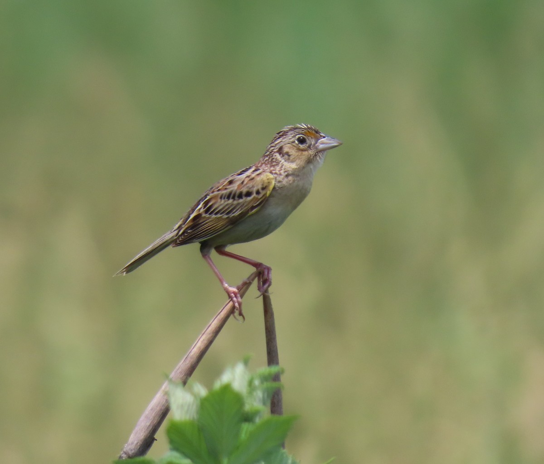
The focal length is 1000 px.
Query: So how far is the spot at pixel [238, 181] from the bird at [249, 205]? [millimetres] Roughly is fine. Digits only.
Result: 22
Query: Is the camera closer to the spot at pixel [274, 198] than to the spot at pixel [242, 370]? True or false?
Result: False
Query: The spot at pixel [274, 198] is how far from the spot at pixel [248, 232]? [millimetres] Roughly is fine. Digits only.
Result: 19
Query: What is the depth value of the bird at [249, 205]? [millimetres] Roughly is fine. Digits only.
Result: 445
Query: What distance separates the spot at pixel [238, 181] from the camera? [millimetres] Roughly is fine. Digits only.
Result: 463
Query: Depth reading at the spot at pixel [248, 232]? [millimetres] Roughly is fine. Digits only.
Result: 444
